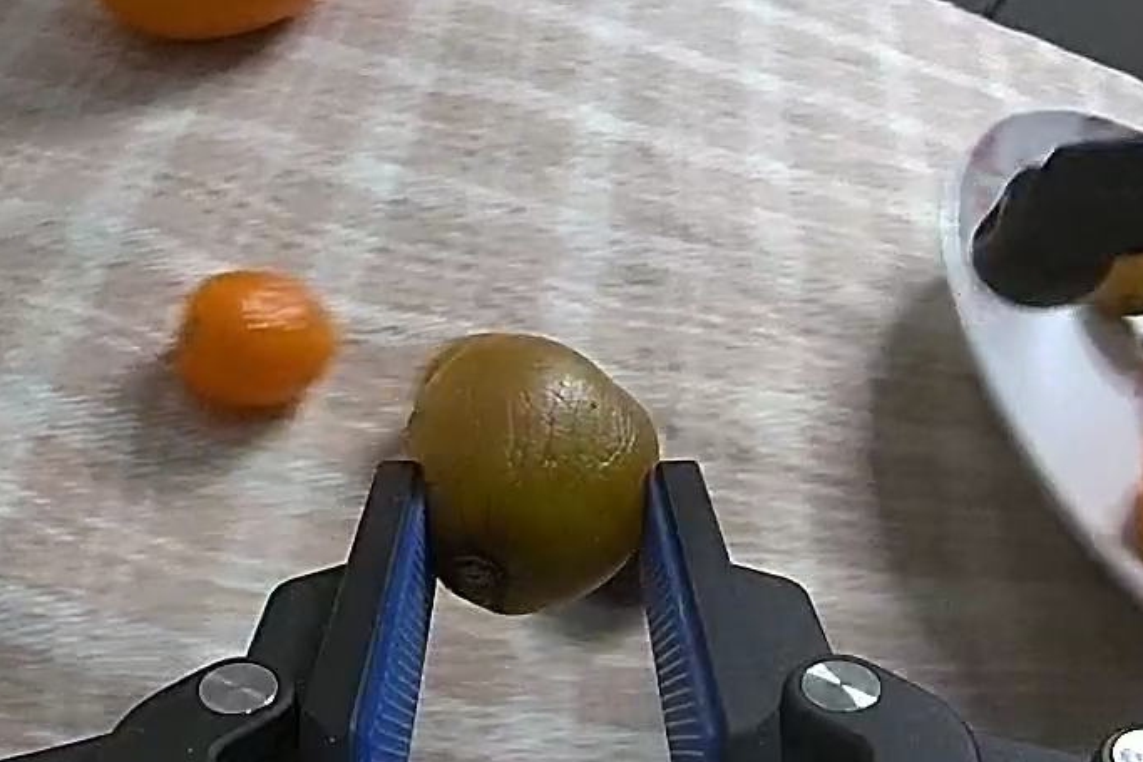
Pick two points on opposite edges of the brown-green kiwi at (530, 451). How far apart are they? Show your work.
Physical size ≈ 3.4 cm
Endpoints: (498, 614), (552, 340)
Size in pixels = sqrt((552 - 498)^2 + (614 - 340)^2) = 279 px
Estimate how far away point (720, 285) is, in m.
0.233
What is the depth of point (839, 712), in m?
0.074
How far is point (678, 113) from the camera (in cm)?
27.3
